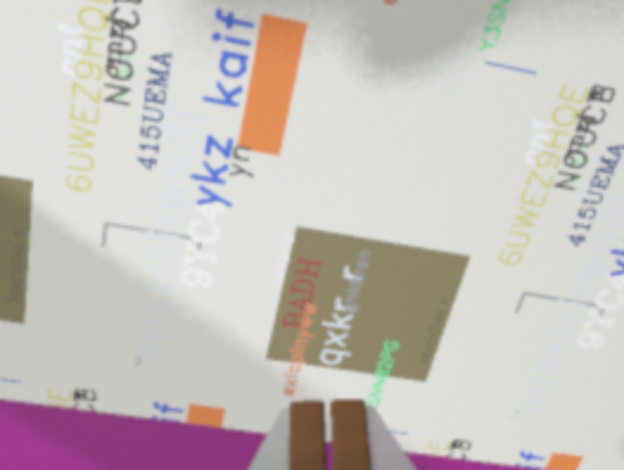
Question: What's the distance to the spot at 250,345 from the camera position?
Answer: roughly 0.296 metres

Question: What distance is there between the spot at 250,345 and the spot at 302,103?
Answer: roughly 0.098 metres

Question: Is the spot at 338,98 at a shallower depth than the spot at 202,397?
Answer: yes

